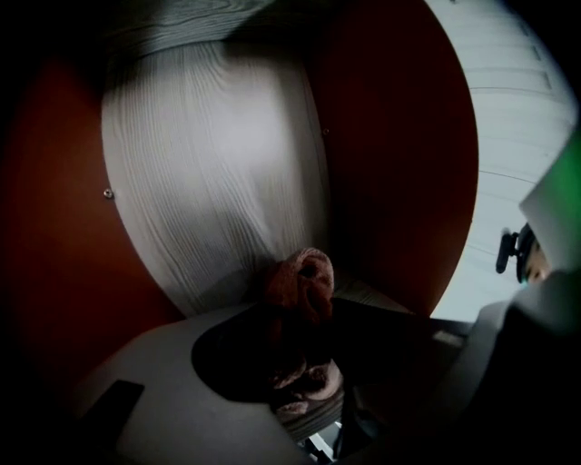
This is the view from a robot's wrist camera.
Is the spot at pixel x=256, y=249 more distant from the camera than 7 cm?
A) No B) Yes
B)

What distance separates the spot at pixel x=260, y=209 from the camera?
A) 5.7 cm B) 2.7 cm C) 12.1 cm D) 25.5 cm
C)

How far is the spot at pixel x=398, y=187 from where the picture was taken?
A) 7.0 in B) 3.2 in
B)

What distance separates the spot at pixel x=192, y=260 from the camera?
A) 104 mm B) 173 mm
A)

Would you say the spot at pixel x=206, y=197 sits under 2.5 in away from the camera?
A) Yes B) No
B)

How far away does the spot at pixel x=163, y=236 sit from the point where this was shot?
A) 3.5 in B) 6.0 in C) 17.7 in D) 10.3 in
A)

